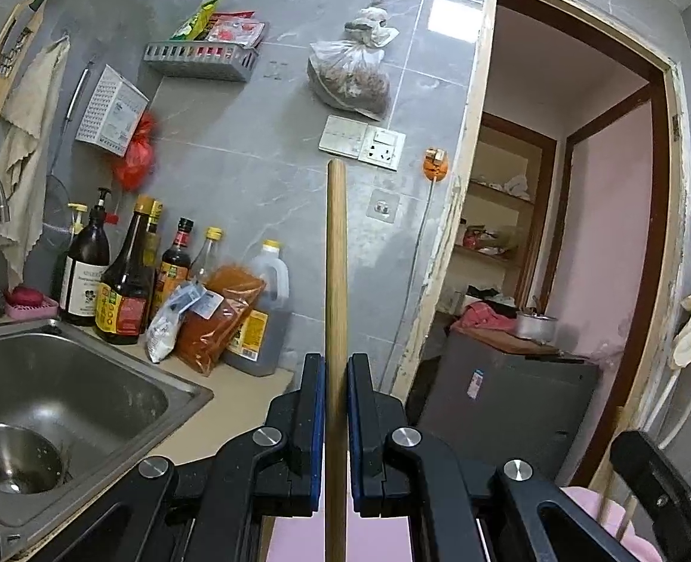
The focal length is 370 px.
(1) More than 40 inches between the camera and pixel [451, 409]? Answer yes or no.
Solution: yes
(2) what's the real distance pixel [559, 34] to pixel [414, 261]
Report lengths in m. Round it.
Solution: approx. 1.52 meters
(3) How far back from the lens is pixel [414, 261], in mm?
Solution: approx. 748 millimeters
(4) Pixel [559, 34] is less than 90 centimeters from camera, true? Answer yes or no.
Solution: no
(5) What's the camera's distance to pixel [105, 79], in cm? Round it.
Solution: approx. 53 centimeters
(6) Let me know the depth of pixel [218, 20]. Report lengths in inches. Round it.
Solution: approx. 26 inches
